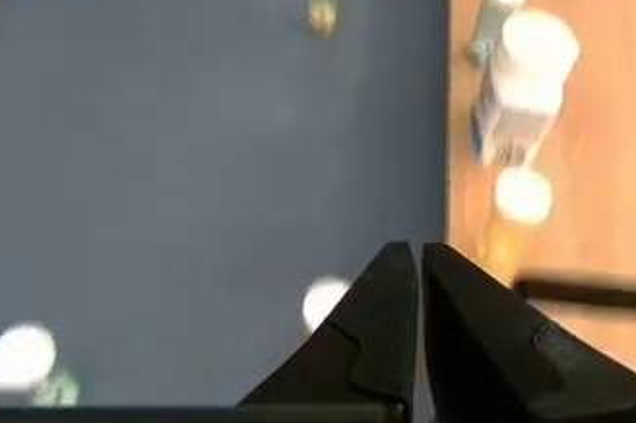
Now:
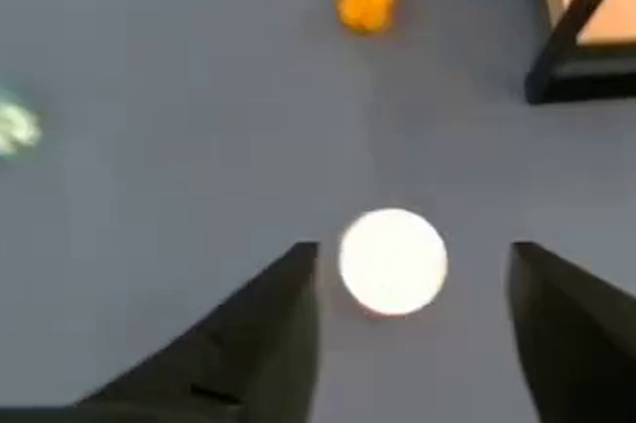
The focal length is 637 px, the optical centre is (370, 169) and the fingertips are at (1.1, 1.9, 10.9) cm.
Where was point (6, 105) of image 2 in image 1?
[64, 381]
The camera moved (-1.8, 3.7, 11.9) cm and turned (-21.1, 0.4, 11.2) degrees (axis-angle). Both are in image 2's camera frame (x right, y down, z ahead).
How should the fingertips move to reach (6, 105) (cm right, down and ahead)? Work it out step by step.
Match in image 1: (64, 381)
Lens distortion: small
Corrected for the turn = (64, 381) rotated by (21.1, -0.4, -11.2) degrees = (101, 192)
Disparity in x = 101 − 6 = 95 px
Pixels from centre = 101 − 370 = -269 px
Depth = (focal length × move right − pixels from centre × move ahead) ÷ disparity = (637 × (-1.8) − (-269) × 11.9) ÷ 95 = (-1146.6 − (-3201.1)) ÷ 95 = 2054.5 ÷ 95 = 21.6 cm
Right of the camera = (x − centre x) × depth ÷ focal length = (6 − 370) × 21.6 ÷ 637 = -12.3 cm
Down from the camera = (y − centre y) × depth ÷ focal length = (105 − 169) × 21.6 ÷ 637 = -2.2 cm
Offset = (right, down, depth) − fingertips = (-12.3, -2.2, 21.6) − (1.1, 1.9, 10.9) = (-13.4, -4.1, 10.7) cm
Between the fingers? no
